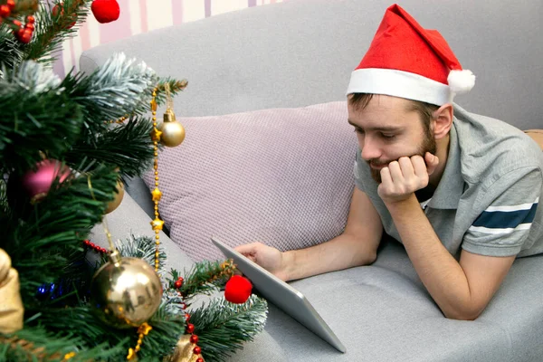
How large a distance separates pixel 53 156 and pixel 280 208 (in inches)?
33.8

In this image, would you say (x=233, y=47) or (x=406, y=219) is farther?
(x=233, y=47)

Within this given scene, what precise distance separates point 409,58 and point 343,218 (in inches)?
18.3

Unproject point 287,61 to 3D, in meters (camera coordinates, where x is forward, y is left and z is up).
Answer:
(1.73, -0.04, 0.34)

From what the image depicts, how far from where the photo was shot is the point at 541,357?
1.30 meters

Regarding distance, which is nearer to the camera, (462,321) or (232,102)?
(462,321)

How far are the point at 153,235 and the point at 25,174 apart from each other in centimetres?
55

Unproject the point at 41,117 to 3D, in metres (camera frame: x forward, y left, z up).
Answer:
(0.53, 0.20, 0.06)

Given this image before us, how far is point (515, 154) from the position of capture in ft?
4.17

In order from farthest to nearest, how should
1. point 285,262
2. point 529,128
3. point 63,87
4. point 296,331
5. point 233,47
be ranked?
point 529,128
point 233,47
point 285,262
point 296,331
point 63,87

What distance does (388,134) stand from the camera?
1265mm

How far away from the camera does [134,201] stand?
4.43ft

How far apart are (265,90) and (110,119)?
3.50 ft

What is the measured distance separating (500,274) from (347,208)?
16.3 inches

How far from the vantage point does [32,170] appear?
0.61 meters

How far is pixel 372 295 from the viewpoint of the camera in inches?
52.9

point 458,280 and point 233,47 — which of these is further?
point 233,47

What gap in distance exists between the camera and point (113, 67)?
2.07 feet

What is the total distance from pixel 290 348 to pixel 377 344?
0.54 feet

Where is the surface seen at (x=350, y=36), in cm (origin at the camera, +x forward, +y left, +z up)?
(184, -24, 43)

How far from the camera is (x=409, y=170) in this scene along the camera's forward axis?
1.26 m

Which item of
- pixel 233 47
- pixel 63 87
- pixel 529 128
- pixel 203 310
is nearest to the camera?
pixel 63 87

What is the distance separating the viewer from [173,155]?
1430 mm
